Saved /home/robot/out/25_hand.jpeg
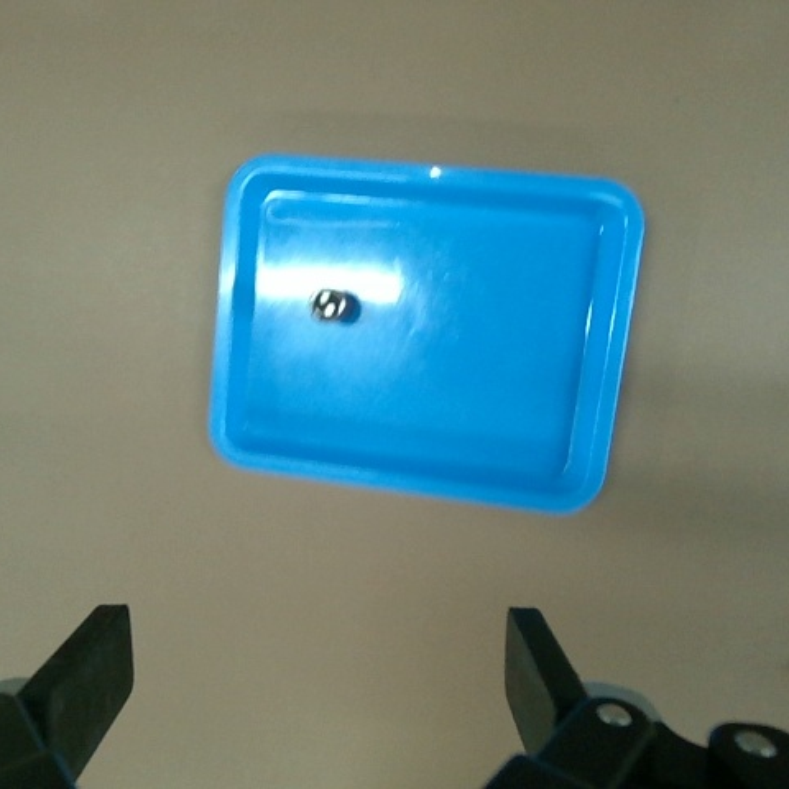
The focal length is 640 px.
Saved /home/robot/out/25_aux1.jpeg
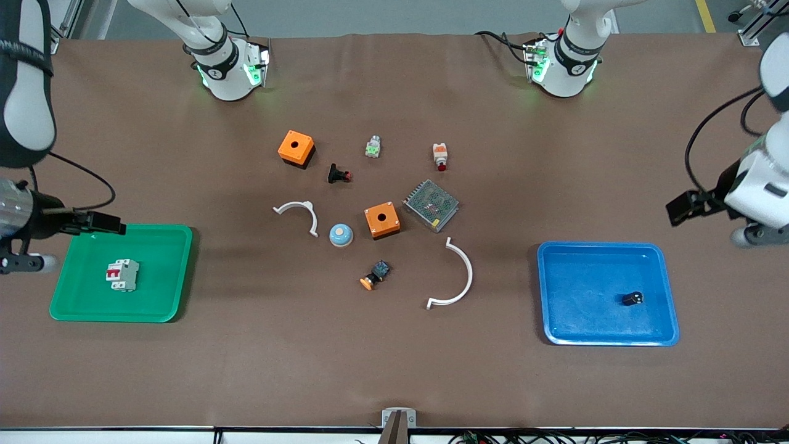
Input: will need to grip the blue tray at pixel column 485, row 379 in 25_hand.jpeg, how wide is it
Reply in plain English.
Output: 0.335 m, roughly.
